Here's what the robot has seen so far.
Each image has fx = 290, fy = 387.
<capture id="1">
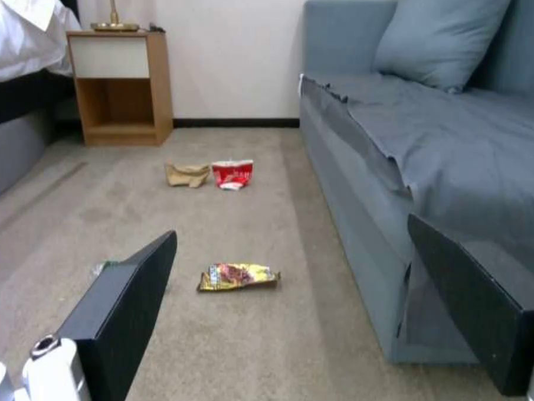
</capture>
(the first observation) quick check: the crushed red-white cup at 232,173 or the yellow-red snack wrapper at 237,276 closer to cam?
yellow-red snack wrapper
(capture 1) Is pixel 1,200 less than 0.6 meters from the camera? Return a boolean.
False
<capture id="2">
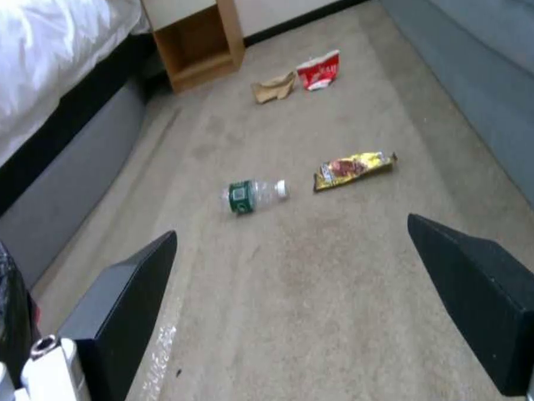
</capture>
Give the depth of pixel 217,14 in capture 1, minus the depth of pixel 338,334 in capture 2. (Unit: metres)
1.21
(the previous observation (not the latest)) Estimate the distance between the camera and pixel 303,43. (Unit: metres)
1.63
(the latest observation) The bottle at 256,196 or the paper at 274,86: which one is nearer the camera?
bottle
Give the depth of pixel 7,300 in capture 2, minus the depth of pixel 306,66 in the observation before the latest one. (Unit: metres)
-1.23
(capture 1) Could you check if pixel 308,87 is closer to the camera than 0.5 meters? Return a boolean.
False
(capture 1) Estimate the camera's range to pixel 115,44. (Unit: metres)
1.43
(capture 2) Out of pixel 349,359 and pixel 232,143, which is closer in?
pixel 349,359
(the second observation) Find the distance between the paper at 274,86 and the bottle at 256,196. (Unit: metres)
0.55
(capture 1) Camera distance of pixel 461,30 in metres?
1.02
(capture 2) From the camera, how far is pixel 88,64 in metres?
1.11
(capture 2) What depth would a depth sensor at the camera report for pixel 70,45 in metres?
1.02
